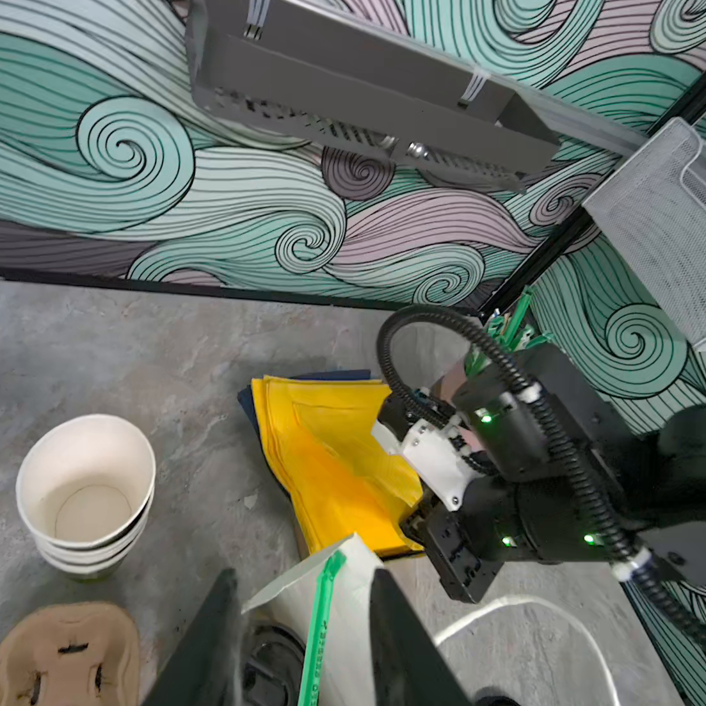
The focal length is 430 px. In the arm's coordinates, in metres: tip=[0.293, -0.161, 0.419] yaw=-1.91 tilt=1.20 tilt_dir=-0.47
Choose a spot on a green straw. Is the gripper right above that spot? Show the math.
Green straw: at (314, 657)
Spot straight below the gripper: (147, 701)
Gap right in the image ~ 0.091 m
Gap up in the image ~ 0.014 m
Image right, in the arm's axes = (cos(yaw), sin(yaw)) = (cos(-1.91), sin(-1.91)) = (-0.333, -0.943)
Image up, in the arm's axes = (-sin(yaw), cos(yaw)) = (0.943, -0.333)
Move = gap right * image right + gap up * image up = 0.091 * (-0.333, -0.943) + 0.014 * (0.943, -0.333) = (-0.017, -0.090) m
Target = tip + move = (0.293, -0.161) + (-0.017, -0.090) = (0.276, -0.251) m
Distance to move = sqrt((-0.017)**2 + (-0.090)**2) = 0.092 m
Lined up (within 0.02 m)? 0.092 >= 0.02, so no
